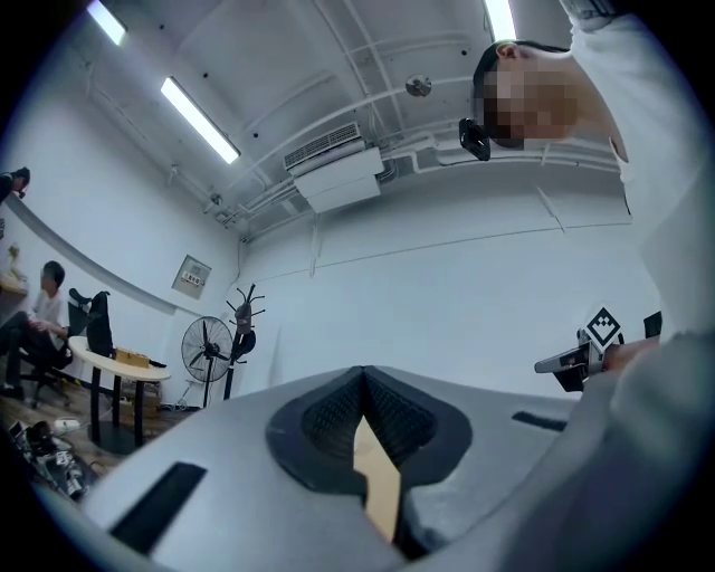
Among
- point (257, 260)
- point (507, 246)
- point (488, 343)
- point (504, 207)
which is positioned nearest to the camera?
point (488, 343)

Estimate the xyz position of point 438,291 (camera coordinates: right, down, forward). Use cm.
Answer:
(62.9, 5.8, 126.3)

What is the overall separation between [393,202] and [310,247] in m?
1.22

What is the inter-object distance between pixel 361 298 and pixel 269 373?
1268mm

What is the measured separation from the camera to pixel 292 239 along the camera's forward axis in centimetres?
246.7

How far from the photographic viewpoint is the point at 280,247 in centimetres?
250.9

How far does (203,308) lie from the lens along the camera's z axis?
211.8 centimetres

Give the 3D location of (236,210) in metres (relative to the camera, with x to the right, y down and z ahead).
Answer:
(-2.081, -1.241, 2.354)

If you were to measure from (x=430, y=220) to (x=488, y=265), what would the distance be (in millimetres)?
733

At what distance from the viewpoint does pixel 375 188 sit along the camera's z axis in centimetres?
173.6

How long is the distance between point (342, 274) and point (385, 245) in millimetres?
538

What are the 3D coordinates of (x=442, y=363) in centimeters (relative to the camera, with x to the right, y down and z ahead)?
(57.0, 54.6, 101.7)

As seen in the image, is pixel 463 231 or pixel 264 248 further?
pixel 264 248

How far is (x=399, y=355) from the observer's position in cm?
116.2

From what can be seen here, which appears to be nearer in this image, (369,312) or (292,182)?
(369,312)

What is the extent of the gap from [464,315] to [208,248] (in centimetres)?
361.5

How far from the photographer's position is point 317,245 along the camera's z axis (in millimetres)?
2115

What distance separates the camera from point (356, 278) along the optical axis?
1.63m

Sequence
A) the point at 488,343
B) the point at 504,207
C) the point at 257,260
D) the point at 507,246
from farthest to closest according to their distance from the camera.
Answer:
the point at 257,260 → the point at 504,207 → the point at 507,246 → the point at 488,343

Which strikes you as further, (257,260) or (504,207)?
(257,260)

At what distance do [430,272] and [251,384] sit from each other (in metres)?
2.23

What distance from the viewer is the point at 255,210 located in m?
2.36

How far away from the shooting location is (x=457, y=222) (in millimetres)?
1460
